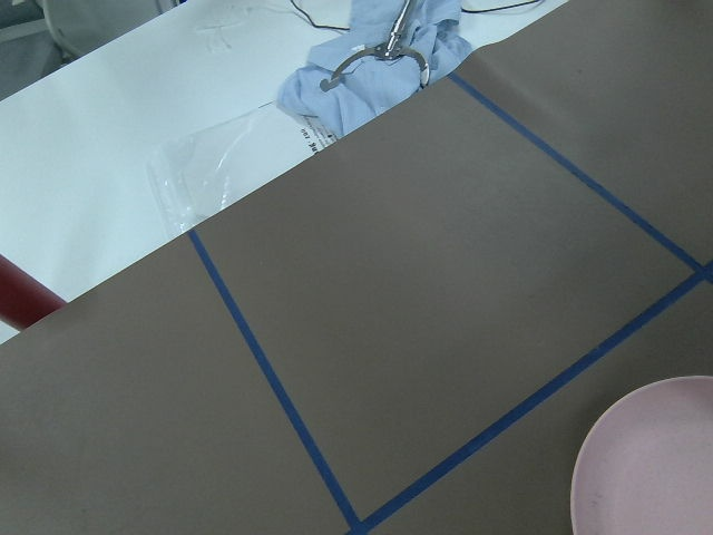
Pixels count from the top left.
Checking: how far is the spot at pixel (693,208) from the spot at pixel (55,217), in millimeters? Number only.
874
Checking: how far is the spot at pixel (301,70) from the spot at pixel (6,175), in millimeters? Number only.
538
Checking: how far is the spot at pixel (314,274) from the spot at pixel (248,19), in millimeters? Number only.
669
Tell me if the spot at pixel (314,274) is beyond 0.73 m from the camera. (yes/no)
No.
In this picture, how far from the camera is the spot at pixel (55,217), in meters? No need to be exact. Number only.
0.82
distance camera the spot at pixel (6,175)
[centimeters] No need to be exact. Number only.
89
